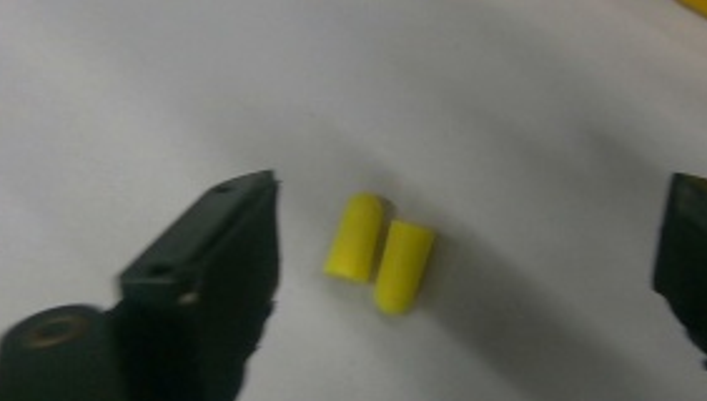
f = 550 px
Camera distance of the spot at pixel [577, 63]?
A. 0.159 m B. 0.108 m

A

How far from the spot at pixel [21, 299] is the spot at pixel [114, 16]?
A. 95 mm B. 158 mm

A

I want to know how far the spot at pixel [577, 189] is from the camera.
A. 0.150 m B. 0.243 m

A

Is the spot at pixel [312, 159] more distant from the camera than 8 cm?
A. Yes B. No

A

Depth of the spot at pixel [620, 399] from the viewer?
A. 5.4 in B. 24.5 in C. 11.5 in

A

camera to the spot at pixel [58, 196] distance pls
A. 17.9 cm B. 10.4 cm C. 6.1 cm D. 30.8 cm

A

